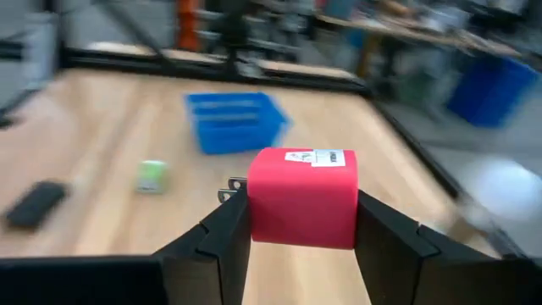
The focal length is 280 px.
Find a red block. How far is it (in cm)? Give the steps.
Pixel: (301, 193)
Endpoints: (248, 196), (357, 199)
Apparent size = sqrt((357 - 248)^2 + (199 - 196)^2) = 109 px
Physical size: about 3.7 cm
Depth = focal length * physical size / apparent size = 280 * 3.7 / 109 = 9.5 cm
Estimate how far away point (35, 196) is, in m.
0.307
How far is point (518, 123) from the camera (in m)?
2.875
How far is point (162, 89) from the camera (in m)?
0.588
